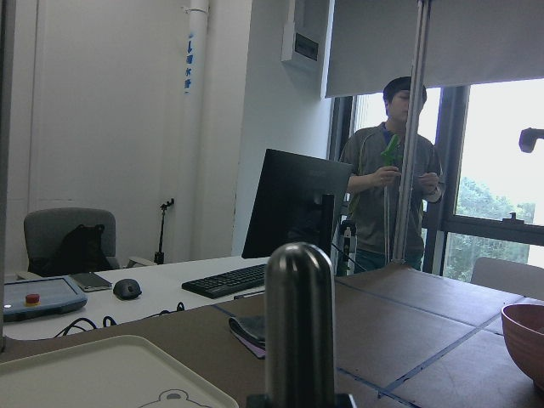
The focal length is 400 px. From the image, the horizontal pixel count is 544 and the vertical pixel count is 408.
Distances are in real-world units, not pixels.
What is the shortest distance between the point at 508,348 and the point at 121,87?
261.0 centimetres

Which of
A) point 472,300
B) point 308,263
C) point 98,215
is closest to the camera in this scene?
point 308,263

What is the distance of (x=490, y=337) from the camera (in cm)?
76.7

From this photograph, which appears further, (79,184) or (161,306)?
(79,184)

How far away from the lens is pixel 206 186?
104.71 inches

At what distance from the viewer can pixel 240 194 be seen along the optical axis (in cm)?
251.2

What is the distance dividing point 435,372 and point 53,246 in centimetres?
174.8

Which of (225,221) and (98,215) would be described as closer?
(98,215)

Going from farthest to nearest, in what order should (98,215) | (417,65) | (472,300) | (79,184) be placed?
1. (79,184)
2. (98,215)
3. (417,65)
4. (472,300)

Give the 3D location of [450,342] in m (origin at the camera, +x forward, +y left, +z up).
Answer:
(0.724, -0.326, -0.251)

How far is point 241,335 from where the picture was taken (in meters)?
0.668

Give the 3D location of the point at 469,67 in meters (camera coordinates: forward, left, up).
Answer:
(2.369, -1.184, 0.834)

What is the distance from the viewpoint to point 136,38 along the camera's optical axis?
2627 millimetres

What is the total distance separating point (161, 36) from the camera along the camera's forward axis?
2.756 m

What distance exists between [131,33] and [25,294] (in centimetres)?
213.2

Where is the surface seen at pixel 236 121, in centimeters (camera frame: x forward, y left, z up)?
(247.7, 22.4, 52.8)

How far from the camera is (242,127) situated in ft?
8.065

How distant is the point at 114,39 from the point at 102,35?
76 mm

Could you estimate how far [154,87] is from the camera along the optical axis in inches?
108.63

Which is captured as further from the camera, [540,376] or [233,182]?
[233,182]

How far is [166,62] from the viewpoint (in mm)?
2811

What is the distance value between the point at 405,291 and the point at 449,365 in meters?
0.438

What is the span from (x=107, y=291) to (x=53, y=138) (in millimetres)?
1576
